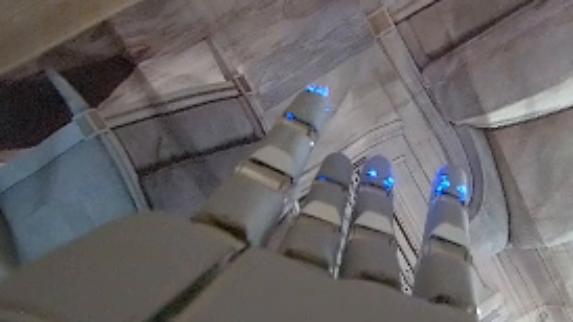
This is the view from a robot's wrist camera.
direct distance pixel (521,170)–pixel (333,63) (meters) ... 0.25
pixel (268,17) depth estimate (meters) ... 0.56
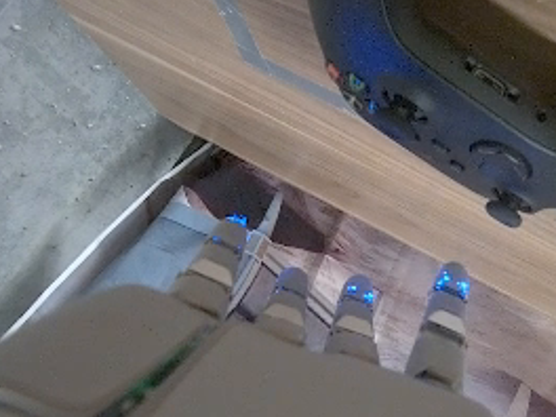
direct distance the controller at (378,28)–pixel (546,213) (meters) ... 0.19
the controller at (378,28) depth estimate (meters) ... 0.15
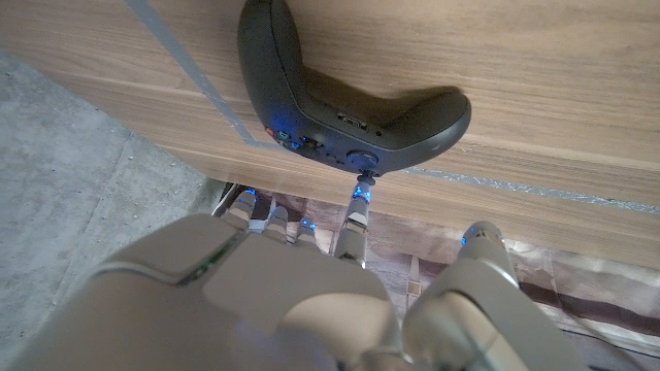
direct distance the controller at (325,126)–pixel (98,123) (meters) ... 0.40
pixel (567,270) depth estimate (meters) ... 0.48
